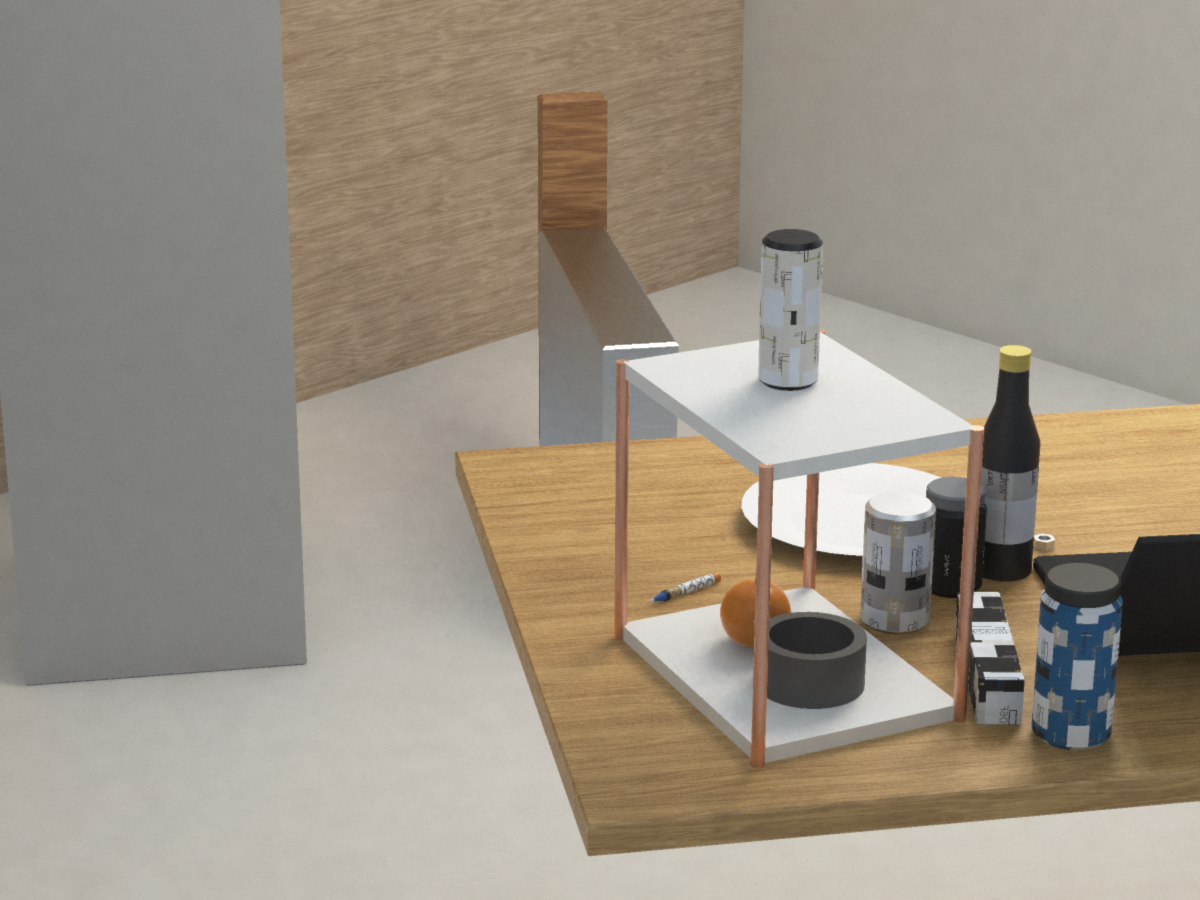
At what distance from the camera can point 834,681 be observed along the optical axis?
2333 millimetres

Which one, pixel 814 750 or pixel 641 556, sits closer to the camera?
pixel 814 750

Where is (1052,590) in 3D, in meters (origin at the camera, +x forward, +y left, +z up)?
(2.261, -0.384, -0.119)

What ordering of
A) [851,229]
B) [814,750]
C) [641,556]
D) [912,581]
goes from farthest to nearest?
[851,229]
[641,556]
[912,581]
[814,750]

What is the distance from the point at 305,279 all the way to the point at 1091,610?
3.112 meters

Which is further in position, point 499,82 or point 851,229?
point 851,229

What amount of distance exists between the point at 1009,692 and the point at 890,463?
0.613m

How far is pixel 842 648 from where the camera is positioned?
2398 millimetres

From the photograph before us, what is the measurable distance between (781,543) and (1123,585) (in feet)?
1.454

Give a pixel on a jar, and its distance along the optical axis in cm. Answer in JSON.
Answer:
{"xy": [1077, 656], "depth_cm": 226.3}

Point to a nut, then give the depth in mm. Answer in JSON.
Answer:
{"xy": [1044, 542], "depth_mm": 2691}

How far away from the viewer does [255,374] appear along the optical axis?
13.037 ft

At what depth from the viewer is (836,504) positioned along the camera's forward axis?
279.4 centimetres

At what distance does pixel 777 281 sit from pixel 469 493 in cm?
64.1

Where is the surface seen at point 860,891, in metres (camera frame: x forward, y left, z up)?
(3.548, -0.347, -0.588)

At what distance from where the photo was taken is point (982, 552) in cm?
258.3

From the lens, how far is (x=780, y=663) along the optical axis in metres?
2.335

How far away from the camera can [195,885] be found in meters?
3.556

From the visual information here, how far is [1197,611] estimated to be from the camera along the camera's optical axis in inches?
95.31
